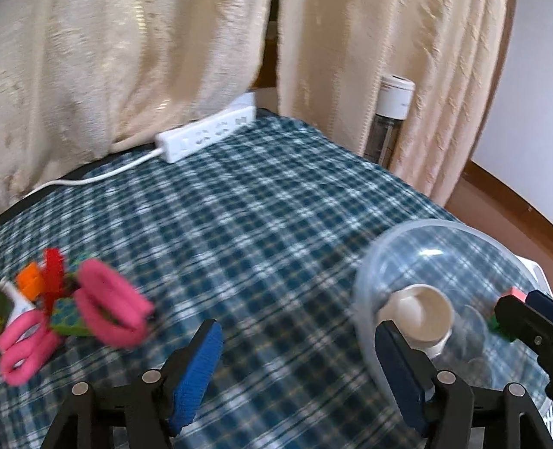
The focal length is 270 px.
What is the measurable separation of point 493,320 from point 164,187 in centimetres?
41.3

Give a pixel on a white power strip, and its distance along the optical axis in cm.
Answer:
(205,133), 39.7 cm

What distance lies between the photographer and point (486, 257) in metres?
0.242

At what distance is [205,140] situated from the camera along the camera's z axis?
0.405 m

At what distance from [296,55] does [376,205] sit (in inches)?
15.31

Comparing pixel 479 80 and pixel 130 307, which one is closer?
pixel 130 307

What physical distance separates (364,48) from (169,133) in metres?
0.386

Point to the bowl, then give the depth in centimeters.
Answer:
(382, 254), 20.7 centimeters

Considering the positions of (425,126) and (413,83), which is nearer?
(413,83)

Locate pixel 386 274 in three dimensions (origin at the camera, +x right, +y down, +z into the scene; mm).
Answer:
(101, 45, 226)

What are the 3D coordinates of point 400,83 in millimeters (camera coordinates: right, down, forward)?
(272, -332, 498)

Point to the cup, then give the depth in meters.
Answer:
(421,314), 0.179 meters

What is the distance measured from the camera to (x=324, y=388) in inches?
6.00

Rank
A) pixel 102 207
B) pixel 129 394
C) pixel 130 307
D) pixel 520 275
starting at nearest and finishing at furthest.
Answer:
pixel 129 394 < pixel 130 307 < pixel 520 275 < pixel 102 207

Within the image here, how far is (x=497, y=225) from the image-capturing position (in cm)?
152.4

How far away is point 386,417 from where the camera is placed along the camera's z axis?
13.2 cm

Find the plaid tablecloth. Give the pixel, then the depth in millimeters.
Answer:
[253,228], 266 millimeters

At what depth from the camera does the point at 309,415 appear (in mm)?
138

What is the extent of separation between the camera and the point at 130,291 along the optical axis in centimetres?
18.4

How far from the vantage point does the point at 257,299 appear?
8.11 inches

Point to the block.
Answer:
(513, 292)

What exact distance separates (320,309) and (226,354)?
8.2 centimetres
